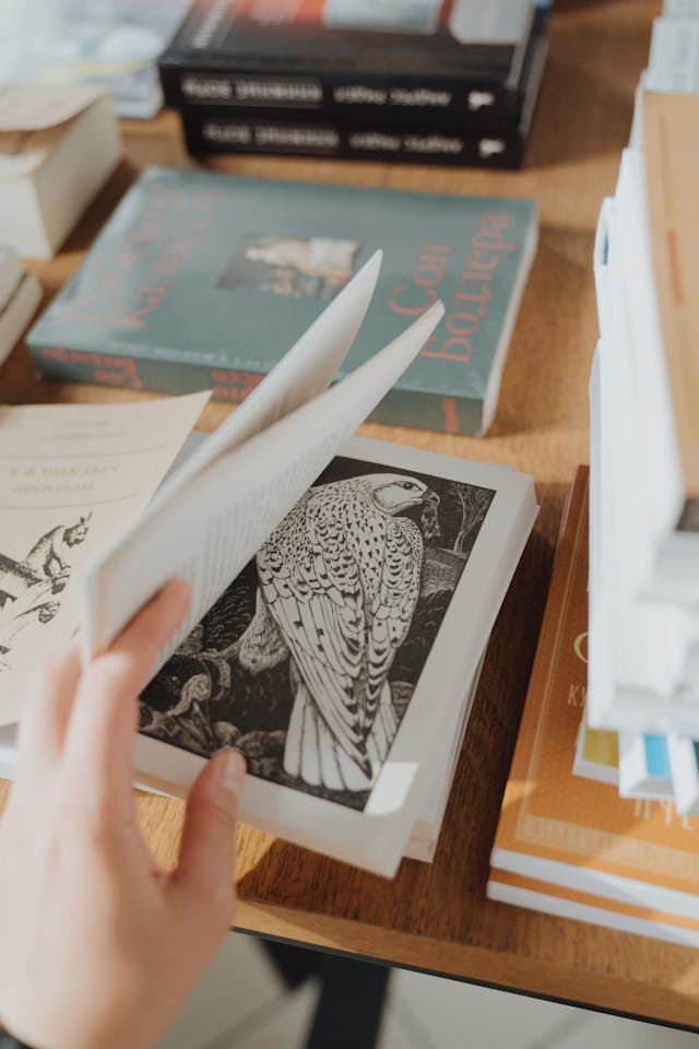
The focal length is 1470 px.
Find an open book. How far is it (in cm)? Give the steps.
Pixel: (319, 600)
Edge pixels: (293, 840), (371, 259)
Span in pixels = sqrt((371 - 293)**2 + (840 - 259)**2) = 586 px
Real span ~ 21.3 cm
Distance = focal length * real span / span in pixels = 1470 * 21.3 / 586 = 53.4 cm
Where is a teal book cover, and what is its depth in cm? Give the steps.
Pixel: (276, 281)
Edge pixels: (58, 294), (521, 285)
Span in pixels = sqrt((521 - 58)**2 + (294 - 285)**2) = 463 px
Real span ~ 22.3 cm
Distance = focal length * real span / span in pixels = 1470 * 22.3 / 463 = 70.8 cm
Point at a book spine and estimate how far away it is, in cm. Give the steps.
Pixel: (243, 387)
Edge pixels: (33, 357), (482, 420)
Span in pixels = sqrt((482 - 33)**2 + (420 - 357)**2) = 453 px
Real span ~ 21.0 cm
Distance = focal length * real span / span in pixels = 1470 * 21.0 / 453 = 68.1 cm
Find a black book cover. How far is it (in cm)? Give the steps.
Pixel: (347, 142)
Edge pixels: (184, 129), (521, 152)
Span in pixels = sqrt((521 - 184)**2 + (152 - 129)**2) = 338 px
Real span ~ 18.7 cm
Distance = focal length * real span / span in pixels = 1470 * 18.7 / 338 = 81.3 cm
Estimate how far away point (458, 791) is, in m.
0.548
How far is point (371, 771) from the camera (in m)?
0.510
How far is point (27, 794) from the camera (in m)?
0.476
